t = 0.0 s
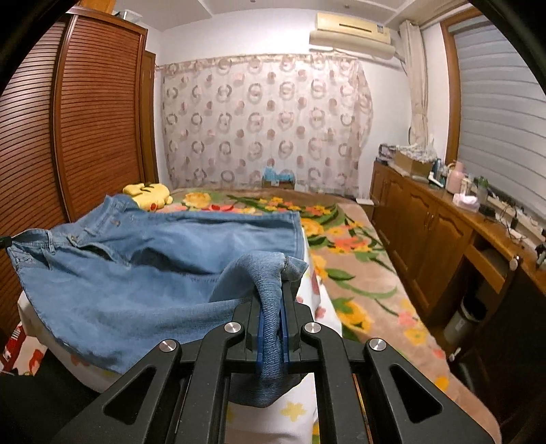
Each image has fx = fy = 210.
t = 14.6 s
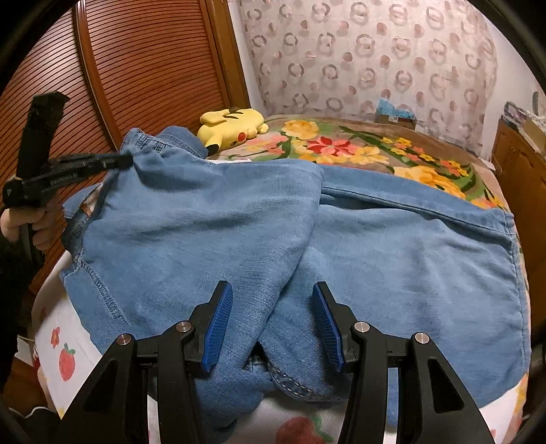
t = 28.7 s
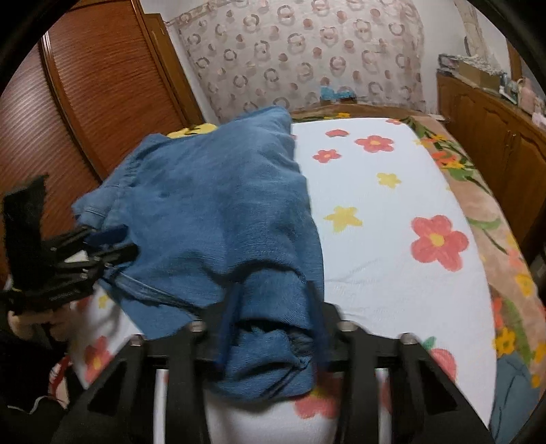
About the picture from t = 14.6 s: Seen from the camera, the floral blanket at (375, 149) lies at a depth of 81cm.
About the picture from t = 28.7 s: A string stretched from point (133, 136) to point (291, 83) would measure 148cm.
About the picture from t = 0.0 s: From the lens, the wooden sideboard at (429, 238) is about 102cm away.
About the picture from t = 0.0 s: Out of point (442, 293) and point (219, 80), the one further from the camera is point (219, 80).
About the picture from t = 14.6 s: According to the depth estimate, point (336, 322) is 8cm from the camera.
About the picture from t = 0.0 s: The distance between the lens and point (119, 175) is 106cm.
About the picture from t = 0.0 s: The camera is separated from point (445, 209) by 87cm.
